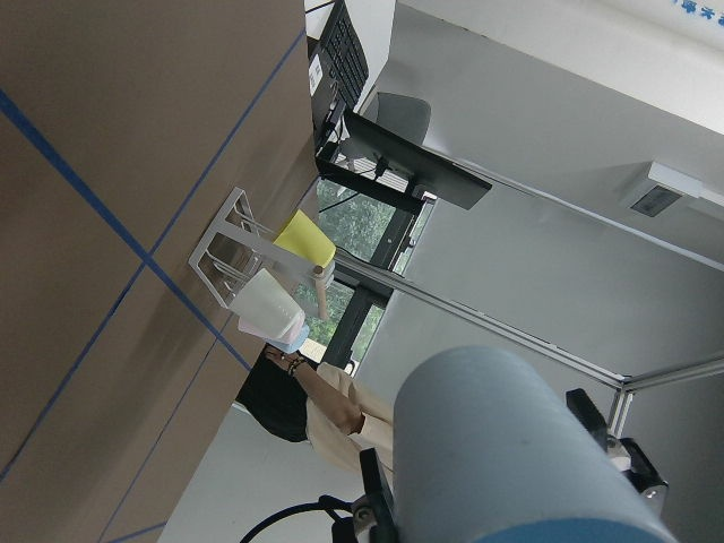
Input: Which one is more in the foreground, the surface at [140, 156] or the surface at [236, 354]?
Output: surface at [140, 156]
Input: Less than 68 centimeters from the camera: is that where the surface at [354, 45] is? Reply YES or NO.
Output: NO
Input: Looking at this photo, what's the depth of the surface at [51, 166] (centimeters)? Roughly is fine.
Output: 41
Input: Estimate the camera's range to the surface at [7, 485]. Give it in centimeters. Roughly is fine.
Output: 54
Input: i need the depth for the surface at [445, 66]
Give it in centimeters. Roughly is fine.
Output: 245
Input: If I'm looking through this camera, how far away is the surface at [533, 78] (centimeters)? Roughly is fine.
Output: 228
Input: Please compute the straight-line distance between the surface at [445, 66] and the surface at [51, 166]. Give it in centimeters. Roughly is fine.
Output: 231
